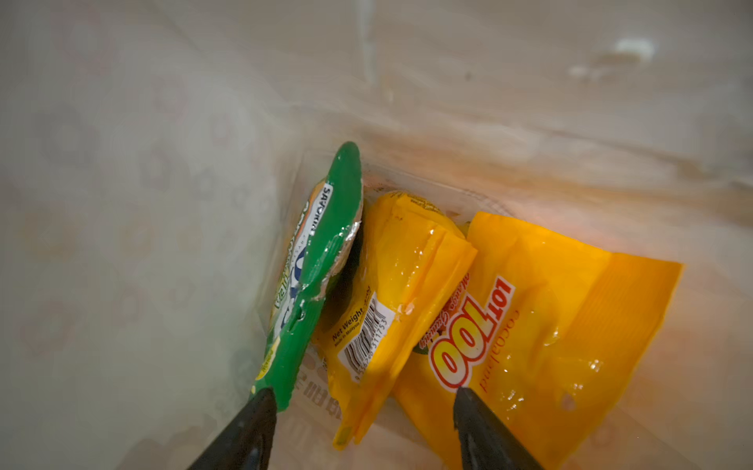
Input: Want the wide yellow packet at (x=539, y=335) closer to the image centre? Push it from which side, right or left?
Output: Right.
Input: If this photo were placed immediately to the left of another photo, would the wide yellow packet at (x=539, y=335) be closer to the join than to this photo's outer edge?
Output: Yes.
Input: If someone viewed this photo upside down, would the green packet at (x=330, y=214) look higher than the wide yellow packet at (x=539, y=335) to them?
Output: No.
